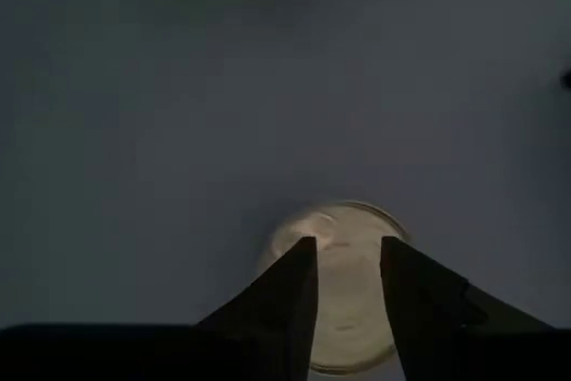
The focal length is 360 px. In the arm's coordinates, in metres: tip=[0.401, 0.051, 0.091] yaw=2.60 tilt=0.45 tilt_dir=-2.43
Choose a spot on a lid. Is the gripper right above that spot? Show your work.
Lid: pixel (337, 235)
Spot straight below the gripper: (307, 233)
Gap right in the picture ~ 0.011 m
Gap up in the picture ~ -0.001 m
Picture right, in the arm's axes = (cos(yaw), sin(yaw)) = (cos(2.60), sin(2.60)) = (-0.857, 0.516)
Picture up, in the arm's axes = (-sin(yaw), cos(yaw)) = (-0.516, -0.857)
Move = gap right * picture right + gap up * picture up = 0.011 * (-0.857, 0.516) + (-0.001) * (-0.516, -0.857) = (-0.009, 0.007) m
Goal = tip + move = (0.401, 0.051) + (-0.009, 0.007) = (0.392, 0.058) m
Distance to move = sqrt((-0.009)**2 + 0.007**2) = 0.011 m
Lined up (within 0.02 m)? 0.011 < 0.02, so yes
